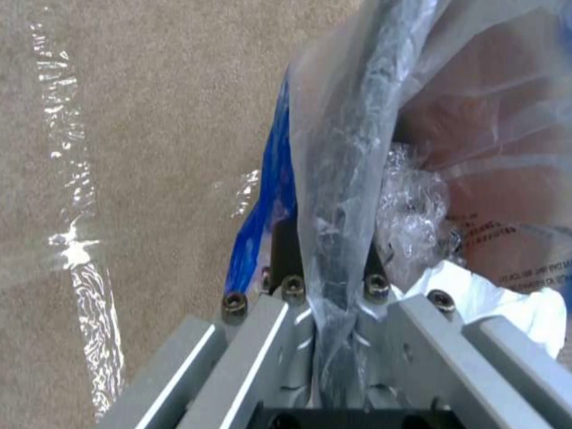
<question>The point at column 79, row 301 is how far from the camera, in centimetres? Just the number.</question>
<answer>35.5</answer>
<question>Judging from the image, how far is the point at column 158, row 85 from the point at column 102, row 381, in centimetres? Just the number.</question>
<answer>29.0</answer>
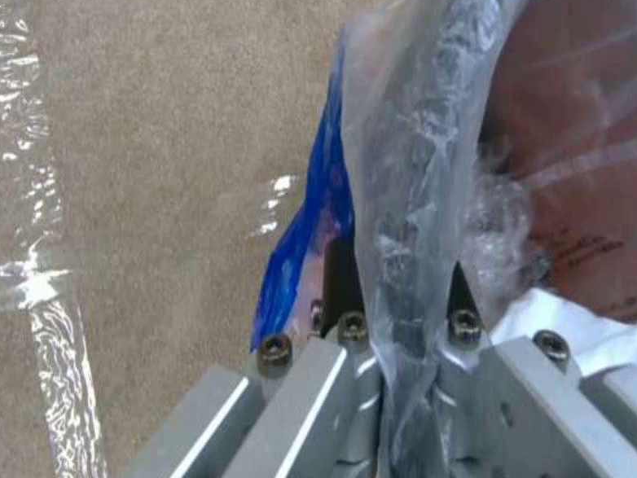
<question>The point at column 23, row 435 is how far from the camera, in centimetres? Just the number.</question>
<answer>36.6</answer>
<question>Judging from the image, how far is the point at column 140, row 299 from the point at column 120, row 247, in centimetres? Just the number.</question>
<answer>4.3</answer>
